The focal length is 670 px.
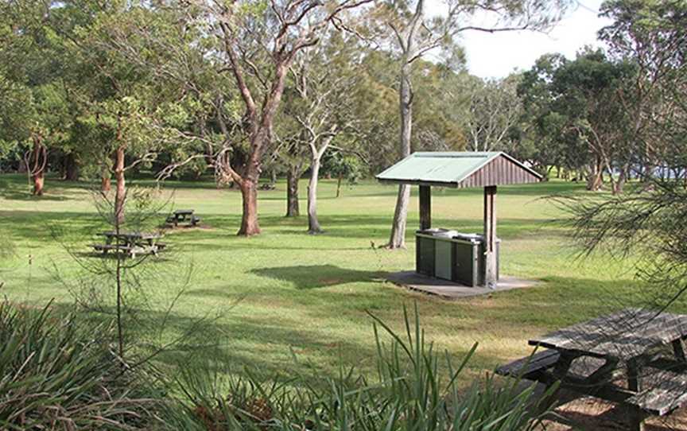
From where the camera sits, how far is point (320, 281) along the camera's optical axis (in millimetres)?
12367

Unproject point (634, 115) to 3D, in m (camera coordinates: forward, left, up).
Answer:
(4.22, -1.83, 0.63)

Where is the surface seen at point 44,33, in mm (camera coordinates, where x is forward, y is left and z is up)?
(24031, 10687, 6514)

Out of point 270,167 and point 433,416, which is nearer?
point 433,416

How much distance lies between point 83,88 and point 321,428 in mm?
24191

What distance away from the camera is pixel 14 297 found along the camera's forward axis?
9.49 metres

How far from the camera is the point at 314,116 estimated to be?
22828mm

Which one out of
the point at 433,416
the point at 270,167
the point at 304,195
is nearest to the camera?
the point at 433,416

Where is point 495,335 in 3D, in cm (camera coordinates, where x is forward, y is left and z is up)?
(832, -188, -149)

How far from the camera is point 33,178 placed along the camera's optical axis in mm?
41625

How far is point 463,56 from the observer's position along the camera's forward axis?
66.4 feet

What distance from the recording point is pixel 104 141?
2545 cm

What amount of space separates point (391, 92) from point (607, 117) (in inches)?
770

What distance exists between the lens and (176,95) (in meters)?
22.8

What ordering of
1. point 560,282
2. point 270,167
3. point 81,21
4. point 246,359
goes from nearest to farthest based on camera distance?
point 246,359, point 560,282, point 81,21, point 270,167

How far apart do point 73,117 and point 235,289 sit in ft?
61.5

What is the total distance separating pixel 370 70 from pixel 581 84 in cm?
2283

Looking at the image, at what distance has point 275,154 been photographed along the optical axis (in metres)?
25.2

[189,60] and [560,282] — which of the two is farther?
[189,60]

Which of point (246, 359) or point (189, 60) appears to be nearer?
point (246, 359)

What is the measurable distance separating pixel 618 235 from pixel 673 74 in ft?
3.32

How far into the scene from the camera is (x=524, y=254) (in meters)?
16.0

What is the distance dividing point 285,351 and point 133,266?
3.93 meters
